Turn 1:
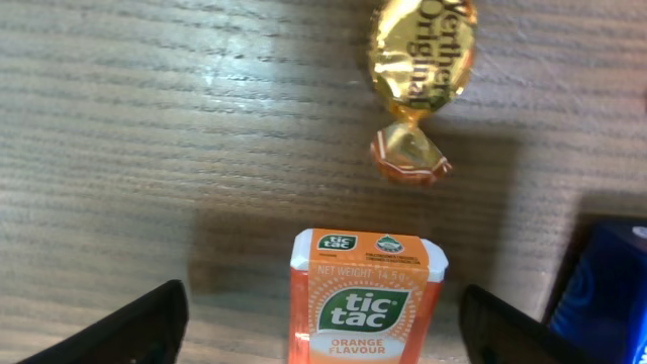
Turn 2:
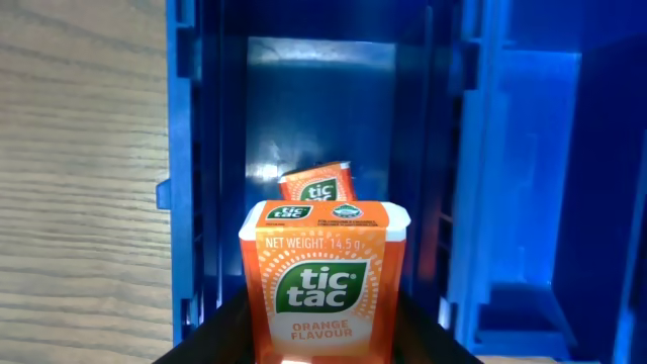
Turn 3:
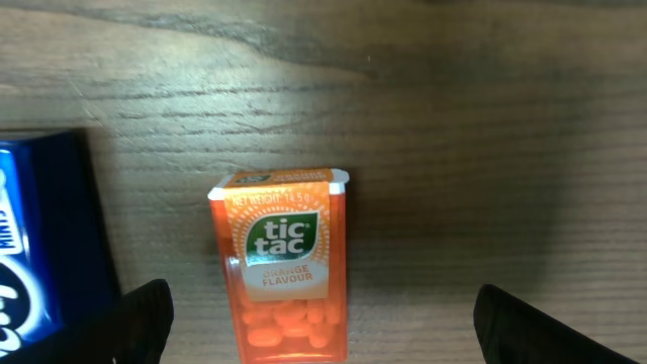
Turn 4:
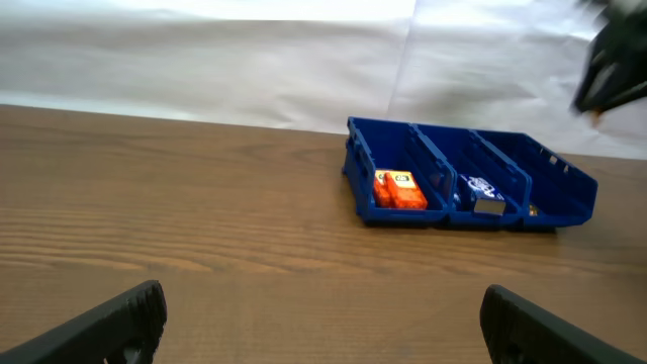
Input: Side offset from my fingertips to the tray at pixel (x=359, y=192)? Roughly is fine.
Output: My estimate is 3 centimeters to the right.
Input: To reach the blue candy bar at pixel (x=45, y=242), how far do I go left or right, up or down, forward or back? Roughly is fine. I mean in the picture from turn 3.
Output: The fingertips need to go 8 centimeters to the left, 2 centimeters up and 0 centimeters forward.
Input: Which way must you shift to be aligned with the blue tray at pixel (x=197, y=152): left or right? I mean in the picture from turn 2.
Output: Left, judging by the image.
